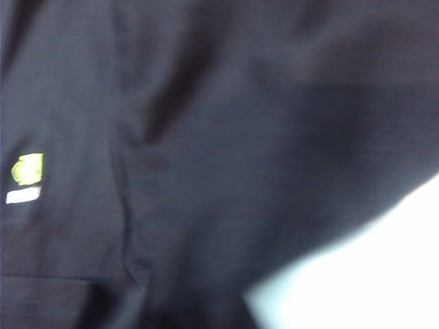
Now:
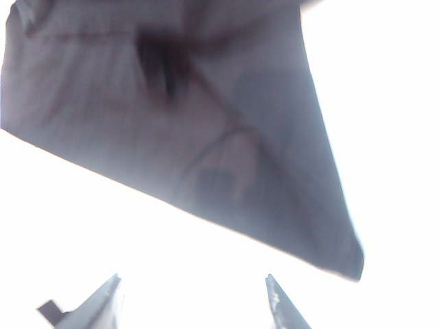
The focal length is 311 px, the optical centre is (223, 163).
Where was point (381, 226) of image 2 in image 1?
out of view
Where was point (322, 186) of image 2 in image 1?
out of view
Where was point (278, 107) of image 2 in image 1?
out of view
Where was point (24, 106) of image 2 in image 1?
out of view
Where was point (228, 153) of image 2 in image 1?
out of view
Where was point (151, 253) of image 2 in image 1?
out of view
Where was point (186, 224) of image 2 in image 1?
out of view
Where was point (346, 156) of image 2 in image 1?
out of view
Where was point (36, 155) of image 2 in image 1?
out of view
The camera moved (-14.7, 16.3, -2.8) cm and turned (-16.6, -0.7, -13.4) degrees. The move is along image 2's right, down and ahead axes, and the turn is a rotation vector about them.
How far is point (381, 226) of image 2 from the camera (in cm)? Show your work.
Match in image 1: out of view, so can't triangulate
Estimated depth ≈ 17.6 cm
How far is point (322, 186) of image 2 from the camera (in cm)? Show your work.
Match in image 1: out of view, so can't triangulate
Estimated depth ≈ 19.4 cm
